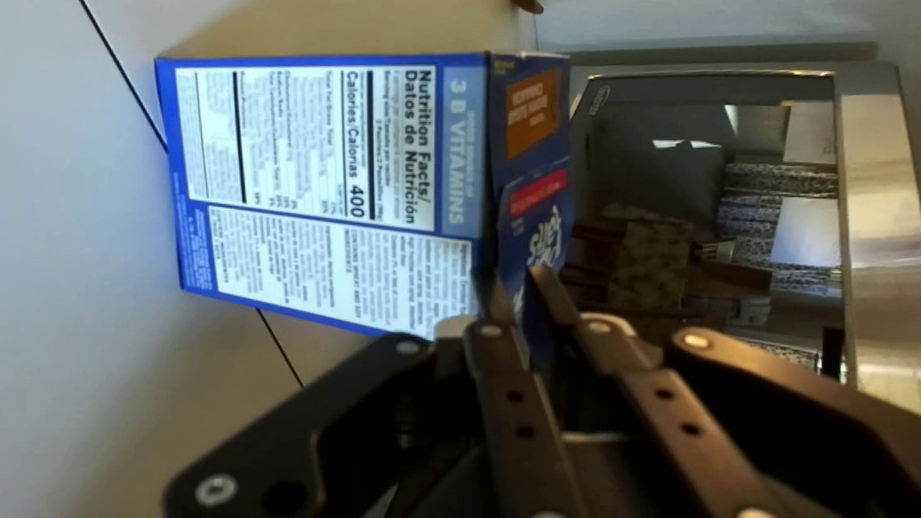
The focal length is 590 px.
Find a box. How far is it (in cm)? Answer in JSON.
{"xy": [318, 180], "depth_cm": 19.7}
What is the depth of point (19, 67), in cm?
18.6
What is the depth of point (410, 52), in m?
0.392
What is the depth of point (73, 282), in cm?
21.0
